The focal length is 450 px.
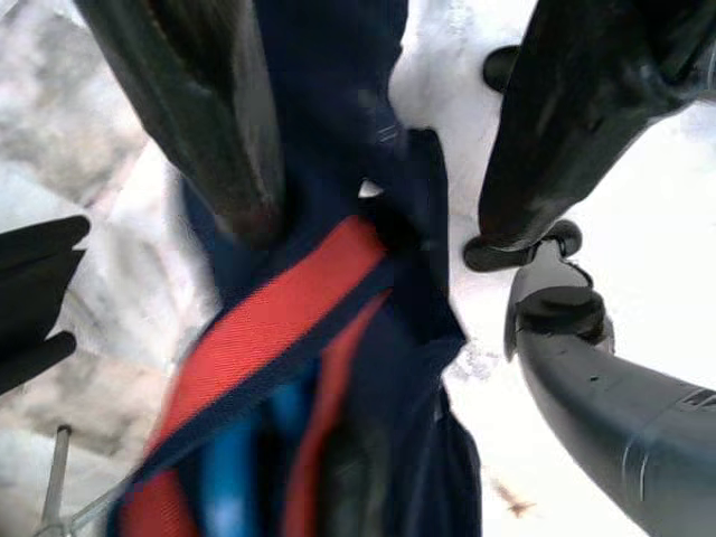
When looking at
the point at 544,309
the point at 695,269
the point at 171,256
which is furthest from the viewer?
the point at 171,256

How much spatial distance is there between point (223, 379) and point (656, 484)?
238 mm

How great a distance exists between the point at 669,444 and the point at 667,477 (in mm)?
15

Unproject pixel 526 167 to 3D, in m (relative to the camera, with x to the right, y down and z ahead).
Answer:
(0.028, -0.018, 0.074)

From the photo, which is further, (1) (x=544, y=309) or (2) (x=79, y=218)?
(2) (x=79, y=218)

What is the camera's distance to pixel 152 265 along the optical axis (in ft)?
2.760

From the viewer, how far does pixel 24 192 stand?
82.9 centimetres

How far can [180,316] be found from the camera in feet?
2.856

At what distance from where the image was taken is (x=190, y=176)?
0.070 metres

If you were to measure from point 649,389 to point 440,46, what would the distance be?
0.551 m

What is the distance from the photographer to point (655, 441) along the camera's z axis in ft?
0.745

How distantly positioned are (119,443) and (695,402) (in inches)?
43.52

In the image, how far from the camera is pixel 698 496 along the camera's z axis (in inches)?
7.83

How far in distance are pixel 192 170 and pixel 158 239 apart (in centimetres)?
82.8

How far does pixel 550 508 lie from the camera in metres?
0.881

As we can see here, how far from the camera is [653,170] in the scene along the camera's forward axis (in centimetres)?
65.2

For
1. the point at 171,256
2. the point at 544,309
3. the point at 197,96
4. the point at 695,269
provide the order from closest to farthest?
1. the point at 197,96
2. the point at 544,309
3. the point at 695,269
4. the point at 171,256

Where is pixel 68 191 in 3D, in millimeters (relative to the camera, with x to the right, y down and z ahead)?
(-528, -158, 813)

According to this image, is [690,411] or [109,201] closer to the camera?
[690,411]

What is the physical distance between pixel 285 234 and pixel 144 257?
84.2 centimetres

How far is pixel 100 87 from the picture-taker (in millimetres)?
739

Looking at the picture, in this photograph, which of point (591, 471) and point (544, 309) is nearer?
point (591, 471)

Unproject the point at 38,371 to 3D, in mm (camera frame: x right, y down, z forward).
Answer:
(-546, 162, 761)
